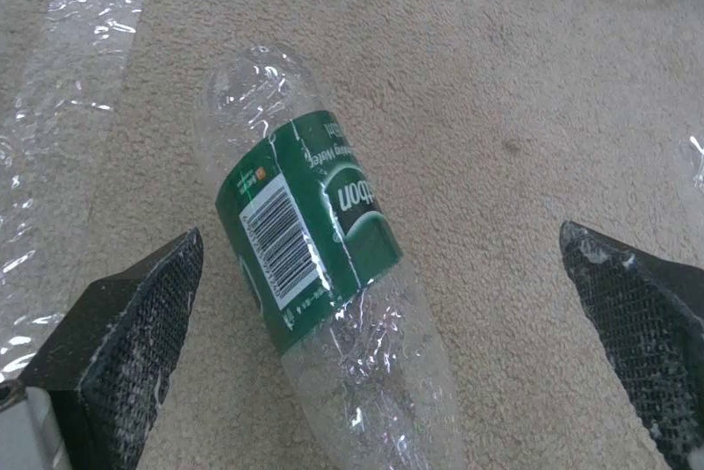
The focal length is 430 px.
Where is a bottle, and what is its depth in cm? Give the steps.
Position in the image: (340, 298)
Edges: (265, 321), (407, 259)
Size in pixels = √((407 − 265)² + (321 − 259)²) = 155 px
Physical size ≈ 5.8 cm
Distance from the camera = focal length × physical size ÷ size in pixels = 430 × 5.8 ÷ 155 = 16.1 cm
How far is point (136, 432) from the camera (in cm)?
8.5
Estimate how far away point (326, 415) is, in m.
0.158
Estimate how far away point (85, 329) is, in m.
0.082
